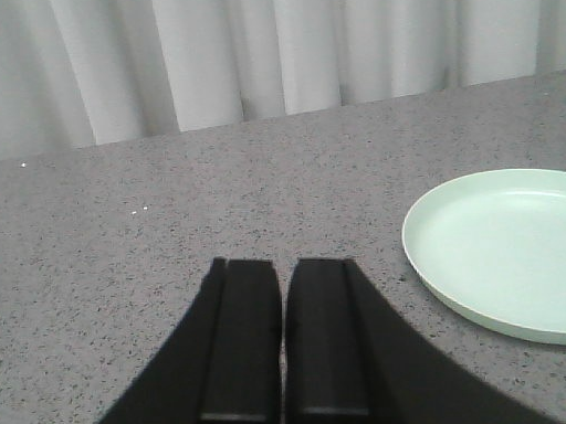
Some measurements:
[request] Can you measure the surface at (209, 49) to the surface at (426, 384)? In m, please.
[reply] 0.61
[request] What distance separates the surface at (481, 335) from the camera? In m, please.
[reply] 0.34
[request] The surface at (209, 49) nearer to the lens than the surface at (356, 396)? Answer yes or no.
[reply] No.
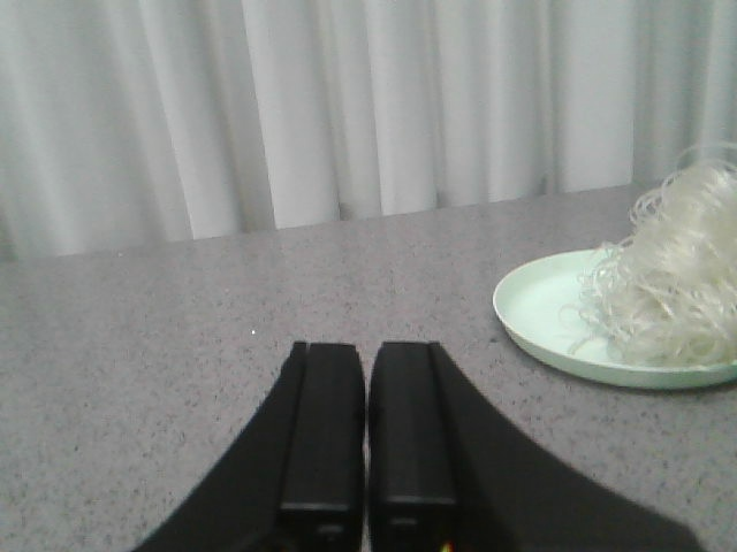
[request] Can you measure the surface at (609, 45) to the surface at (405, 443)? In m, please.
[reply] 0.69
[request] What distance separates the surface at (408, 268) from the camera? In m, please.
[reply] 0.55
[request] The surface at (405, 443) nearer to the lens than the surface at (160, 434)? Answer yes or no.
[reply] Yes.
